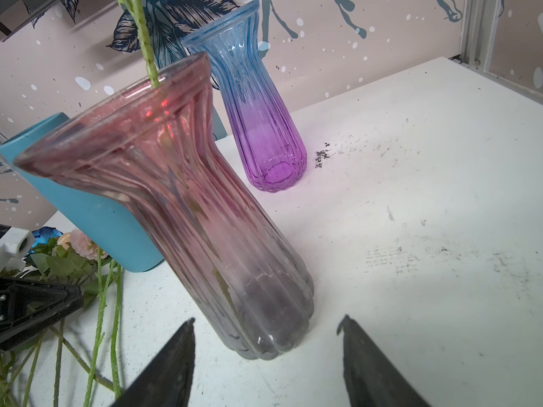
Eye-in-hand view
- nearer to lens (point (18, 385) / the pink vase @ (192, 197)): pink vase @ (192, 197)
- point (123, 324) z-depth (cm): 30.1
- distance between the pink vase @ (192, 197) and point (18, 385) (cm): 40.2
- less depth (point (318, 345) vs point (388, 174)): point (318, 345)
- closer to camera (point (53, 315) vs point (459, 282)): point (459, 282)
